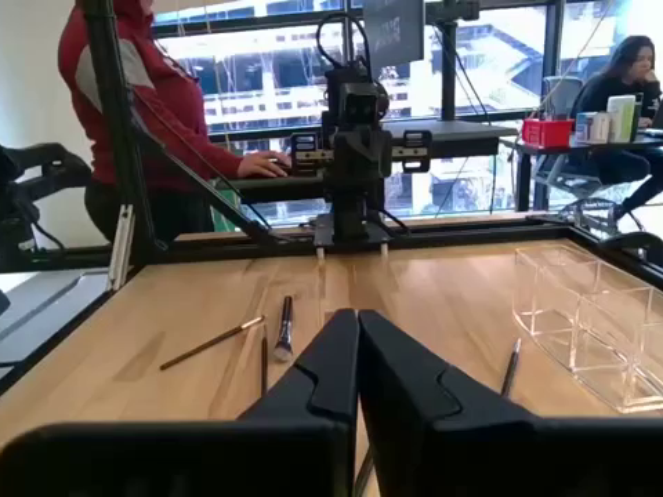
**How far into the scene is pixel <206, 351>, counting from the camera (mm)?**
484 mm

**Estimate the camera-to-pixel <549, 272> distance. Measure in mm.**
627 mm

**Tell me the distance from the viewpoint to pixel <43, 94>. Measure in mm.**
2767 mm

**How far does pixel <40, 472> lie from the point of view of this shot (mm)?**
34 mm

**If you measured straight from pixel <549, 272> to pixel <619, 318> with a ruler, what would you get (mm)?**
136 mm

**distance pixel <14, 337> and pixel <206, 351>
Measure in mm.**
250 mm

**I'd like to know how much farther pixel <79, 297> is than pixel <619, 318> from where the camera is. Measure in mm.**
148 mm

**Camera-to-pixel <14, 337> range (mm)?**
528 mm

